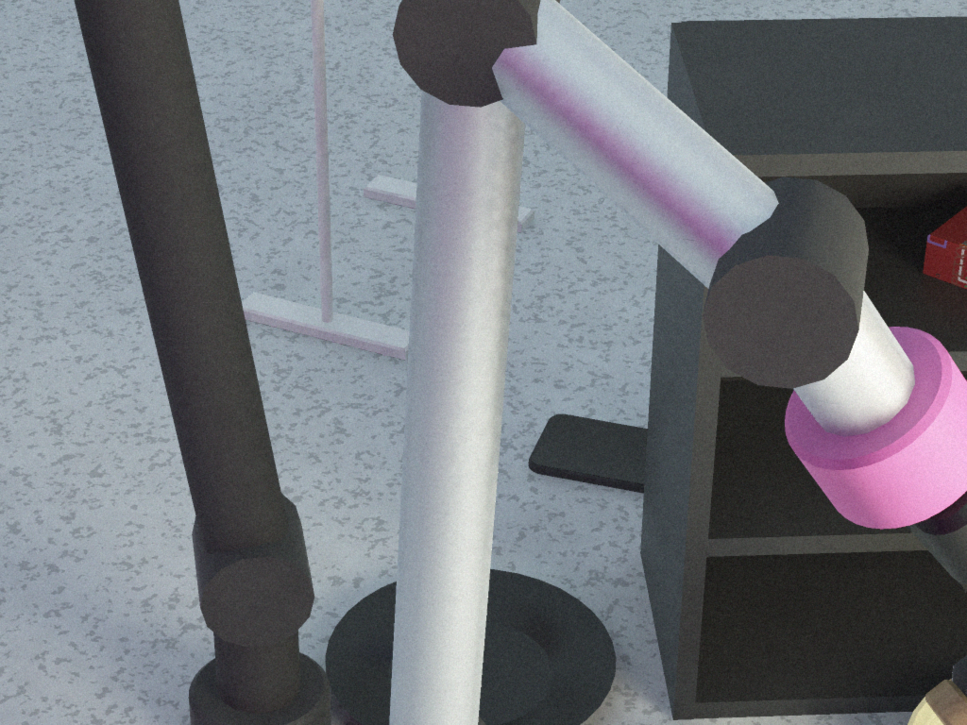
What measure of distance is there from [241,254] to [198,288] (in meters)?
0.743

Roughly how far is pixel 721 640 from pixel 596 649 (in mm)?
87

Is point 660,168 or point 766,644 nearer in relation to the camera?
point 660,168

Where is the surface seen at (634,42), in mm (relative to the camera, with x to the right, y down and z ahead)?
(160, -340, 2399)

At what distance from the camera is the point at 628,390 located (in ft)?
6.001

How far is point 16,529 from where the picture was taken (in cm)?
166.4

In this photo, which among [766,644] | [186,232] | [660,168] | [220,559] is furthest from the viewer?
[766,644]

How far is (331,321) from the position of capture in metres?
1.892

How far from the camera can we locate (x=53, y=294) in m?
1.949

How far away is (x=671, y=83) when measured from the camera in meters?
1.426

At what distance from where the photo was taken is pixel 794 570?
160.8cm

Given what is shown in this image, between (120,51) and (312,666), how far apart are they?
0.474 metres

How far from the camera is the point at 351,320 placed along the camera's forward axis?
189.4cm

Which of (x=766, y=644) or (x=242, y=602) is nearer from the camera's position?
(x=242, y=602)

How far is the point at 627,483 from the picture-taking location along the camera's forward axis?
1708 millimetres

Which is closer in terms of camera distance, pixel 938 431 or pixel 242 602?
pixel 938 431

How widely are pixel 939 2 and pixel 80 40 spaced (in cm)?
93.7

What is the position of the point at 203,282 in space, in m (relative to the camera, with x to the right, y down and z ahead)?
(-0.157, -0.045, 1.270)

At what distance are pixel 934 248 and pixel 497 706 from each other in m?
0.414

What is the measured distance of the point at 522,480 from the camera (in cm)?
172.3

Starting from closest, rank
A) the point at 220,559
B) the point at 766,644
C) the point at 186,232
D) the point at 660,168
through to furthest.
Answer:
1. the point at 660,168
2. the point at 186,232
3. the point at 220,559
4. the point at 766,644

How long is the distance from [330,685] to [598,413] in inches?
15.78

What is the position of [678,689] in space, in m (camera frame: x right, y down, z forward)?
(0.128, 0.214, 1.480)
